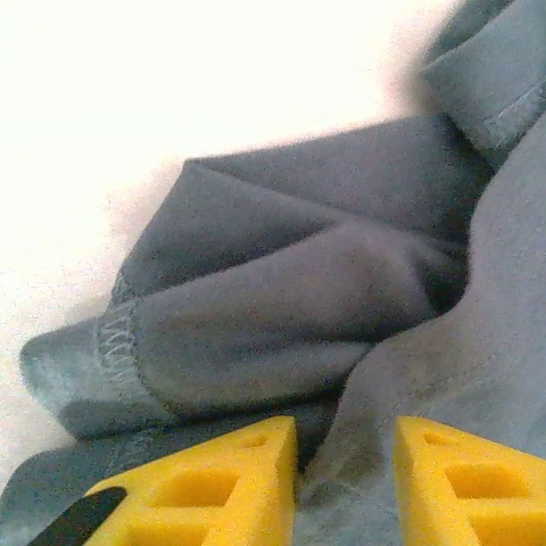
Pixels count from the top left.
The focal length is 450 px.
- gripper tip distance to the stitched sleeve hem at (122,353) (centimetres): 4.7
